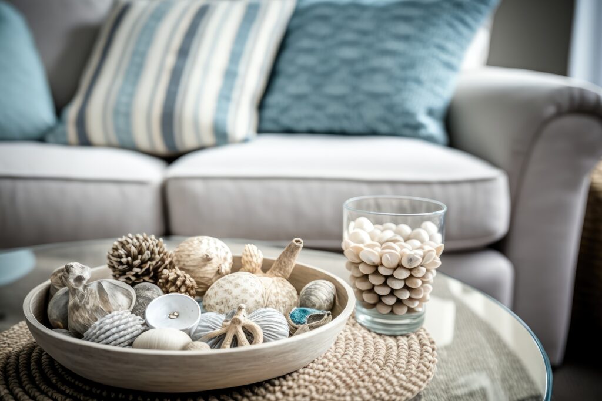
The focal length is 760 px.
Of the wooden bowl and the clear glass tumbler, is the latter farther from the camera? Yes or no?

yes

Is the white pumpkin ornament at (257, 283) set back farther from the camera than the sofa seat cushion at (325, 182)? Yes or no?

no

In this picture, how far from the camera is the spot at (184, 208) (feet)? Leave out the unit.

4.7

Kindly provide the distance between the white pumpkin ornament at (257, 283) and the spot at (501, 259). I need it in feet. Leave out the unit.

2.6

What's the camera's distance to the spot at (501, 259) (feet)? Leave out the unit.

4.7

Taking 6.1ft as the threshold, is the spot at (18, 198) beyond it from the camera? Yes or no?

no

